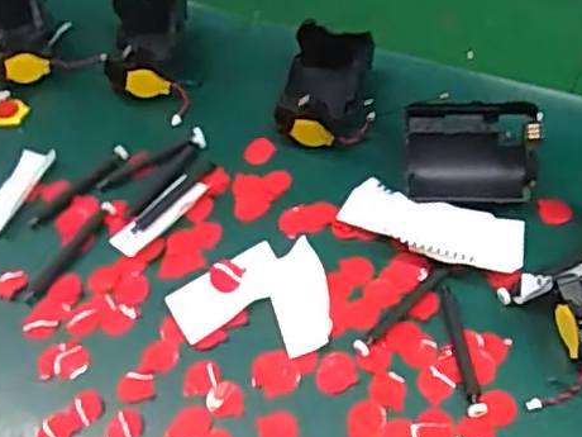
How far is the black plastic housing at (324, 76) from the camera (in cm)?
42.5
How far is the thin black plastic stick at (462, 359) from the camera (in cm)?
33.0
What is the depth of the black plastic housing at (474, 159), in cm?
38.1
